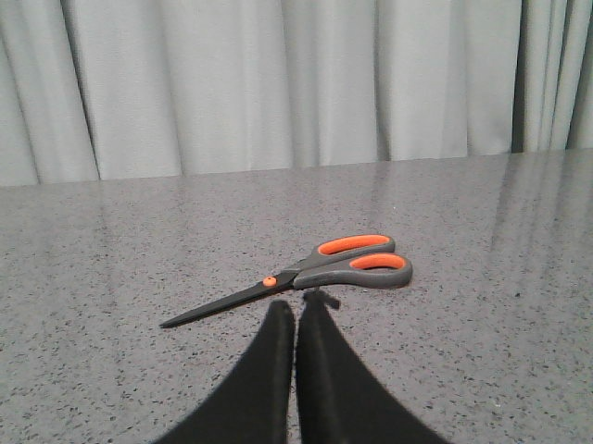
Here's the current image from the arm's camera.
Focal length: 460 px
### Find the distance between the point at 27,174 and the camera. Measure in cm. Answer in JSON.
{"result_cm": 57.8}

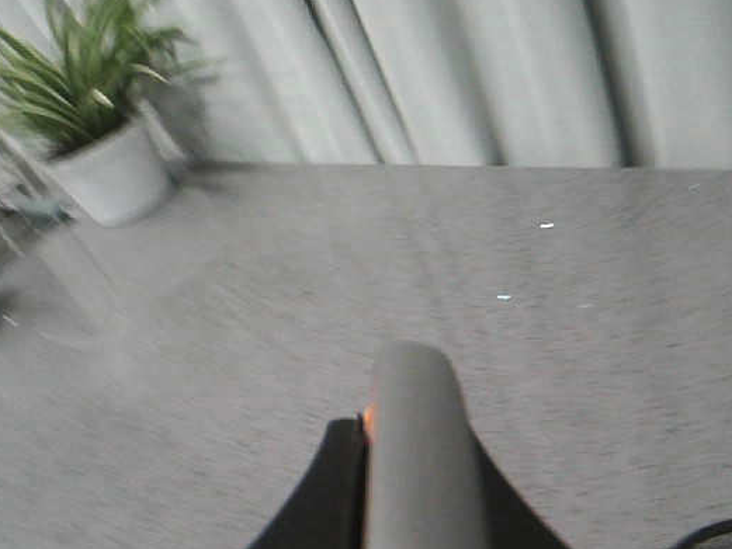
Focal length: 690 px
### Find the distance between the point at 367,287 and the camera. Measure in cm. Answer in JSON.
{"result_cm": 69.4}

